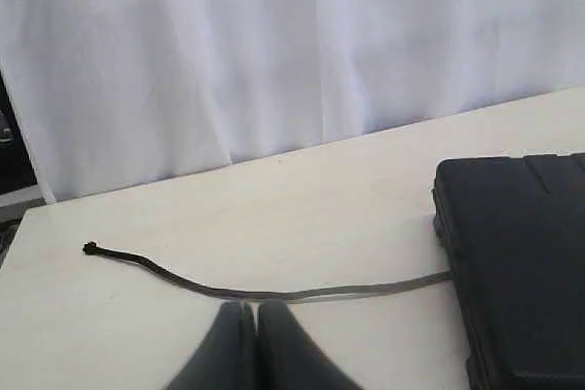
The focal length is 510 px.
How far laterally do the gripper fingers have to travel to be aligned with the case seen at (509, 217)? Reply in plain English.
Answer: From here, 19.2 centimetres right.
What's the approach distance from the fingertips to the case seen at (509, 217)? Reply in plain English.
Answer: 26.2 centimetres from the fingertips.
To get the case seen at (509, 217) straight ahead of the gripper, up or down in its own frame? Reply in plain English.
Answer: It's down in the gripper's frame.
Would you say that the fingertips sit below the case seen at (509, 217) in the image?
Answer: Yes.
